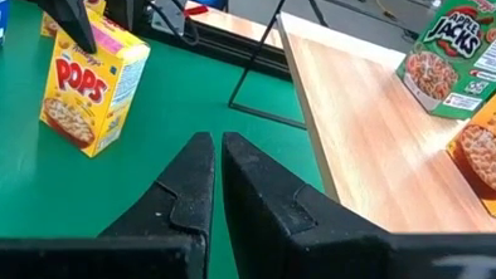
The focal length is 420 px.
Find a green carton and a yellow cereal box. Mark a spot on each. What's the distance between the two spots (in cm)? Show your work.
Green carton: pixel (492, 21), depth ~ 34.5 cm
Yellow cereal box: pixel (92, 81), depth ~ 36.7 cm
Difference across the image ~ 34.5 cm
Depth difference = 36.7 - 34.5 = 2.2 cm
Distance = sqrt(difference across the image**2 + depth difference**2) = sqrt(34.5**2 + 2.2**2) = 34.6 cm
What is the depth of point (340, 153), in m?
0.29
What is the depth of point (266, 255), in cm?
6.8
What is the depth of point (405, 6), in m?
3.87
